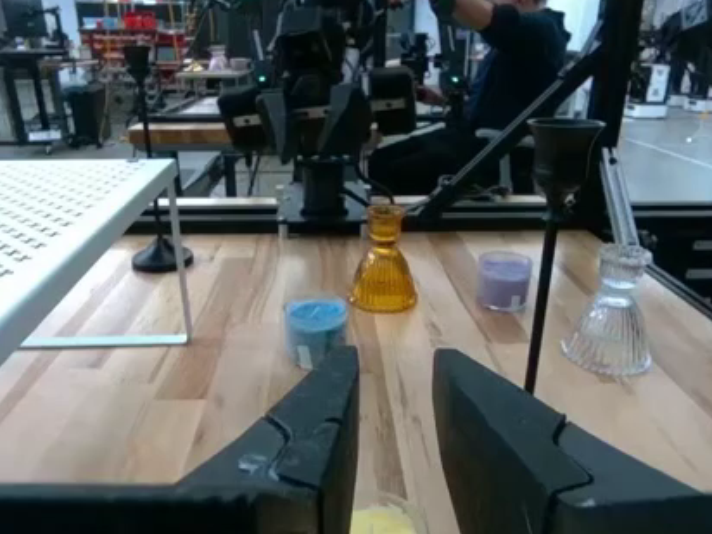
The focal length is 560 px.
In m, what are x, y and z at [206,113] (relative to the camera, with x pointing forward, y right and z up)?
(0.672, -0.179, 0.183)

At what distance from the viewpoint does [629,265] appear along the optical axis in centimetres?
42.9

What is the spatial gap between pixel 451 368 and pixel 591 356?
0.39 meters

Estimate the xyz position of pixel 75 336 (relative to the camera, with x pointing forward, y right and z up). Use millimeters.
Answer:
(478, -243, -60)

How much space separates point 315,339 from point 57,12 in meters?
3.75

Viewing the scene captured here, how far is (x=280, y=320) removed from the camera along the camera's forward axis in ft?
1.66

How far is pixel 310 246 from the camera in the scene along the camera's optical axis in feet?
2.23

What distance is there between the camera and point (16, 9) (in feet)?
10.91

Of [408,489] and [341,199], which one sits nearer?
[408,489]

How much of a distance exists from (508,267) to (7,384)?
431 mm

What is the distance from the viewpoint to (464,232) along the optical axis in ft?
2.48

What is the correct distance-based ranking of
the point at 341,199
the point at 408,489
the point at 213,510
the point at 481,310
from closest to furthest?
the point at 213,510, the point at 408,489, the point at 481,310, the point at 341,199

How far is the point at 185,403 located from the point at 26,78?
371.4 cm

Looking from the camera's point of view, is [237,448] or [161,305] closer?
[237,448]

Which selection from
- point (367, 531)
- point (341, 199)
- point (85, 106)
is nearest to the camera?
point (367, 531)

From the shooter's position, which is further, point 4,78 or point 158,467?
point 4,78

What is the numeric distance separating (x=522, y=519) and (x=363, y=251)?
0.61 metres

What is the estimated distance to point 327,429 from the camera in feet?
0.23

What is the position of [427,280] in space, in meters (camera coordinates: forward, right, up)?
(0.596, 0.076, -0.015)

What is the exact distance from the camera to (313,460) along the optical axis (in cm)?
6.3

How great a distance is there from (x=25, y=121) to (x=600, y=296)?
3784 millimetres

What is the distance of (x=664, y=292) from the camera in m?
0.56

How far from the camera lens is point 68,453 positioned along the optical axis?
1.101 ft
